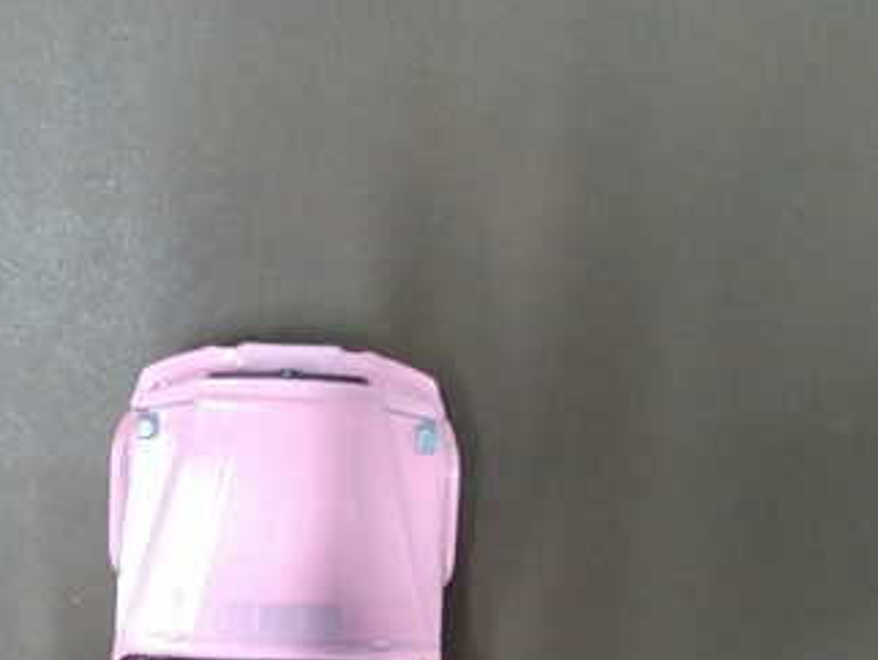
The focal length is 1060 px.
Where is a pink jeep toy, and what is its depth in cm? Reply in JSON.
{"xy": [284, 473], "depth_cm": 14.3}
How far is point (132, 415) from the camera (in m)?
0.152
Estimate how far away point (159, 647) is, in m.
0.141
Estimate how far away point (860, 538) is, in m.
0.179
